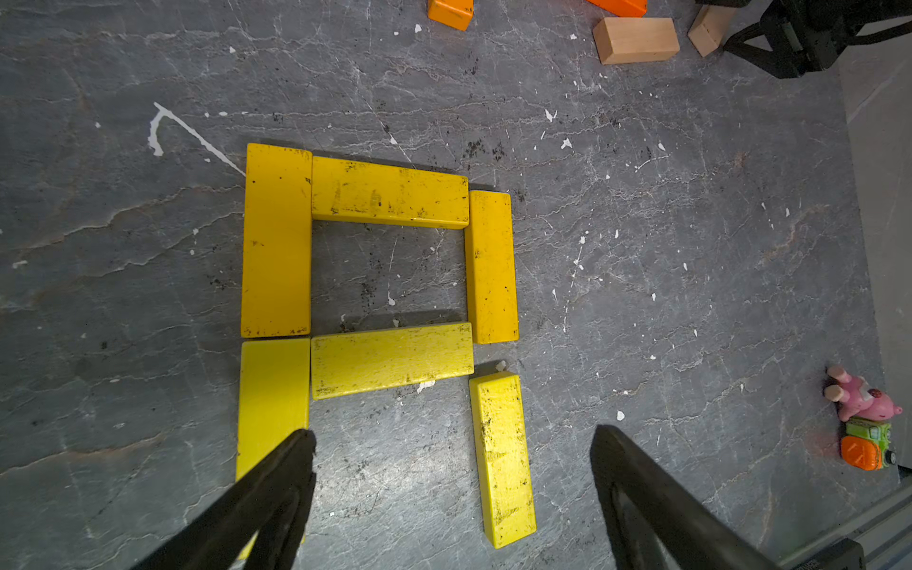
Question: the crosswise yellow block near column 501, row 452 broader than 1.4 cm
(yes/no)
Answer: Yes.

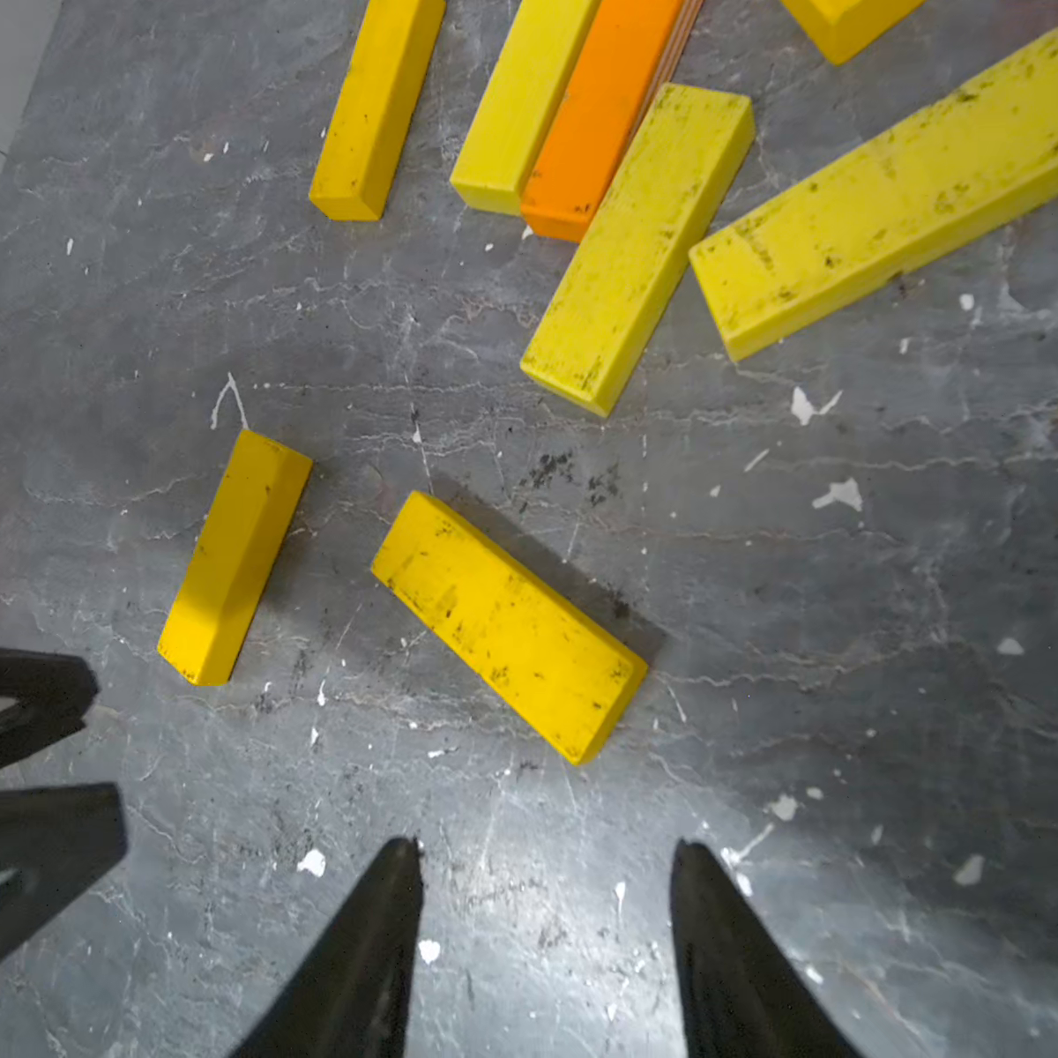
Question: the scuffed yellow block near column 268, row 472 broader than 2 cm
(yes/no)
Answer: Yes.

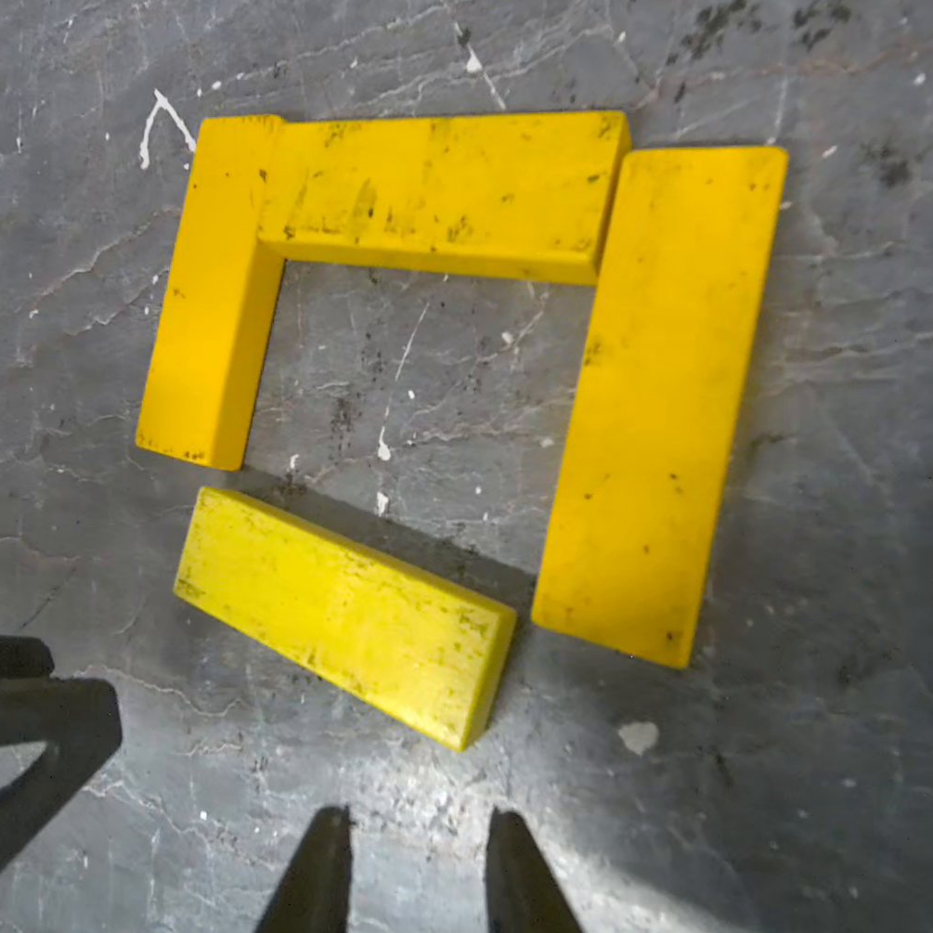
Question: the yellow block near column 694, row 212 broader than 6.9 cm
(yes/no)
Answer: No.

